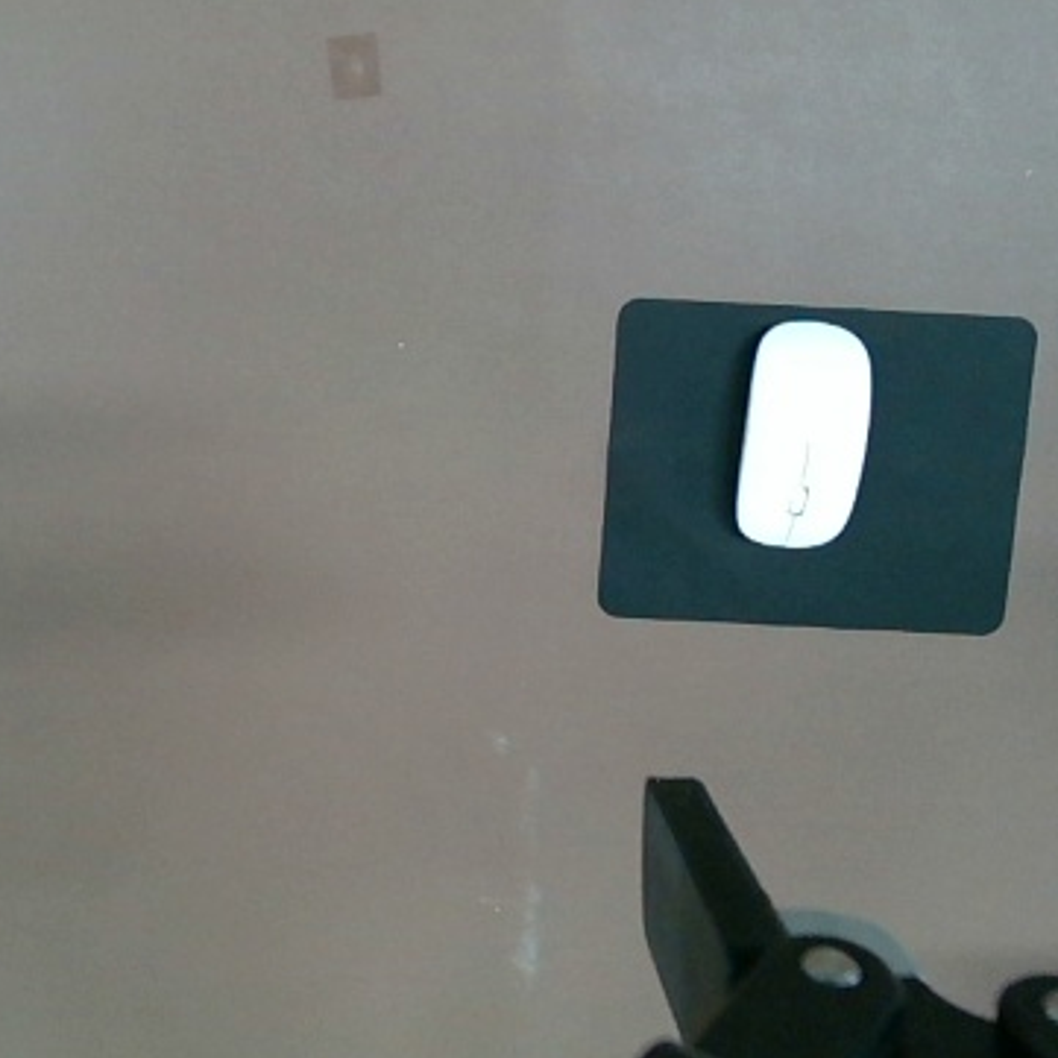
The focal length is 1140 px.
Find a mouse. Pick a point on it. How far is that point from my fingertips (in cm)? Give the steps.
Where the fingertips would meet: at (313, 802), depth: about 16.4 cm
Mouse: at (807, 402), depth: about 54.9 cm
Ahead = object depth - fingertip depth = 54.9 - 16.4 = 38.5 cm
Right of the fingertips: about 21.5 cm
Down from the fingertips: about -4.8 cm
Total distance = sqrt(ahead^2 + right^2 + down^2) = sqrt(38.5^2 + 21.5^2 + (-4.8)^2) = 44.4 cm
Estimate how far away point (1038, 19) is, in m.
0.534
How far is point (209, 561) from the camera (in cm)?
58.0
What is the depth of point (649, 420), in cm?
56.4
